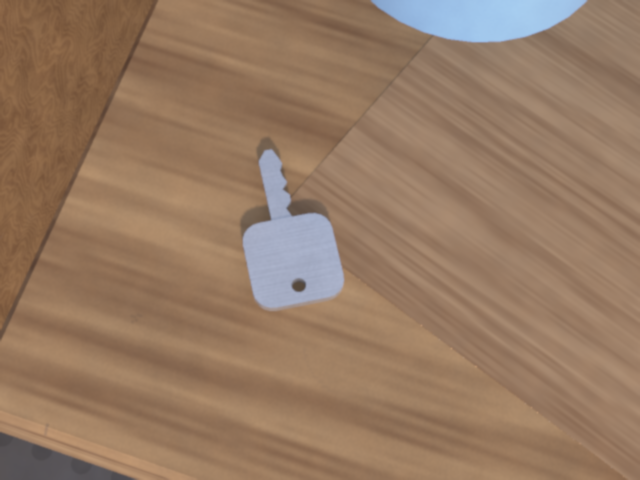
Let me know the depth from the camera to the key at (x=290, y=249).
29.5 cm
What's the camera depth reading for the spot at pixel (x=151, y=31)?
32.2 cm
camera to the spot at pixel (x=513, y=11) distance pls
31.0 cm
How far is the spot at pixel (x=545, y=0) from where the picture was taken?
30.9 cm
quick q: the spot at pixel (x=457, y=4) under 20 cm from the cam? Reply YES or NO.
NO
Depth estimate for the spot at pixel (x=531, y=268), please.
29.8 cm
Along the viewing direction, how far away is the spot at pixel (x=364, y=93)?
31.7 cm
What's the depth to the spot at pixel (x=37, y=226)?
91.4 cm
